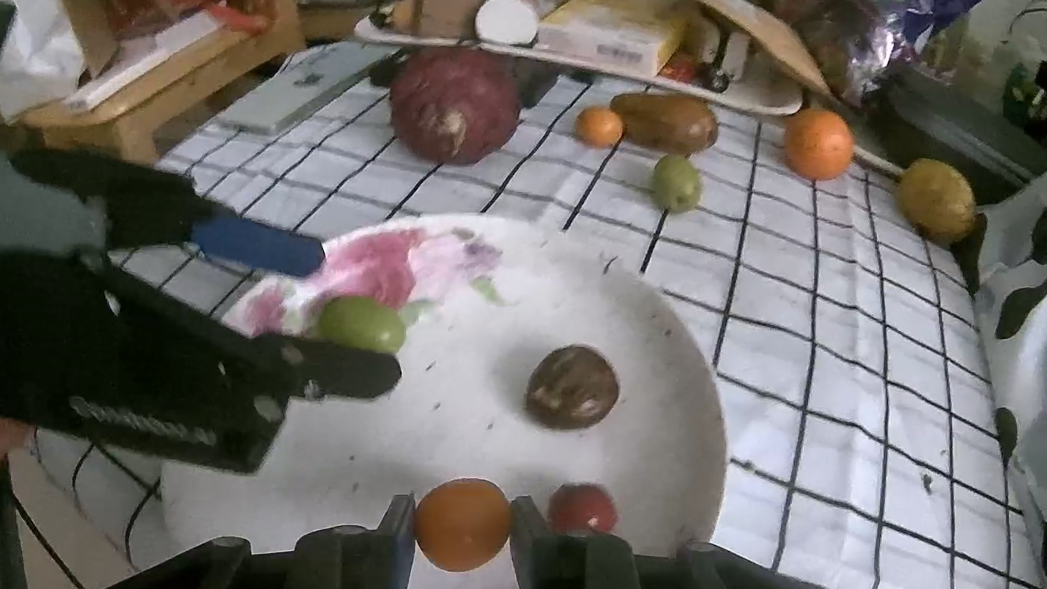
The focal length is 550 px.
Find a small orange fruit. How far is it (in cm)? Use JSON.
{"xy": [463, 524], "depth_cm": 13.0}
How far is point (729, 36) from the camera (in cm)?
36.4
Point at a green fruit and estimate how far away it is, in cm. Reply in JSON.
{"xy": [362, 323], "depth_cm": 21.6}
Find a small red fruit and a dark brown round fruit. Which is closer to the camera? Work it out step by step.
Small red fruit: at (584, 508), depth: about 16.8 cm
Dark brown round fruit: at (571, 387), depth: about 19.4 cm
Comparison: 16.8 < 19.4
Closer to the camera: small red fruit
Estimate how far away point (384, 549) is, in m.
0.10
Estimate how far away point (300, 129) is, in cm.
37.2
